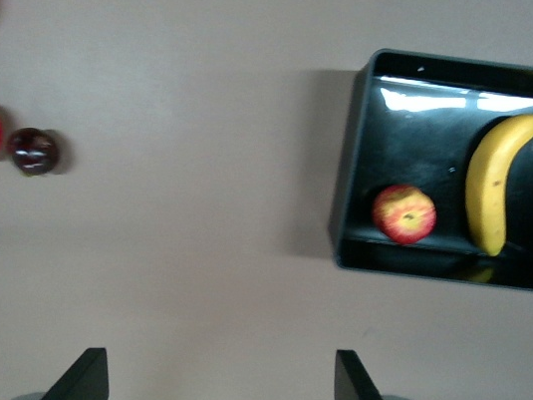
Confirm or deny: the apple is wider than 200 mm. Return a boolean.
false

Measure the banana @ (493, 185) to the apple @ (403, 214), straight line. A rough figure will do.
approx. 122 mm

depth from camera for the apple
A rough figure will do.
approx. 462 mm

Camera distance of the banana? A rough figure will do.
approx. 473 mm

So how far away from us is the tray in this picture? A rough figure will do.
approx. 427 mm

